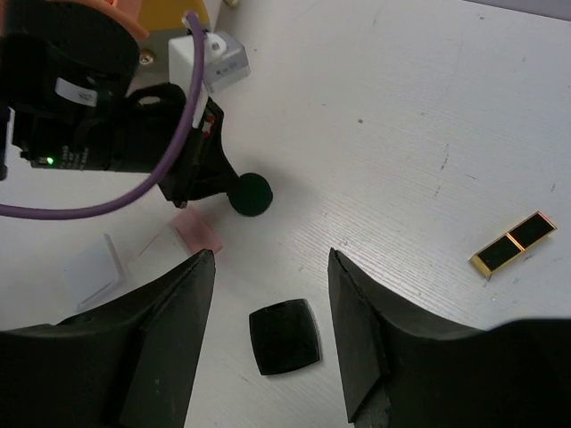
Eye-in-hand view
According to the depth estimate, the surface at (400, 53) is 452 mm from the camera.
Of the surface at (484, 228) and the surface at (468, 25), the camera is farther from the surface at (468, 25).
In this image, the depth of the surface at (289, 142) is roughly 449 mm.
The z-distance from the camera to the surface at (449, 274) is 348 mm.
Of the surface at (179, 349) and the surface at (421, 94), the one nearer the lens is the surface at (179, 349).
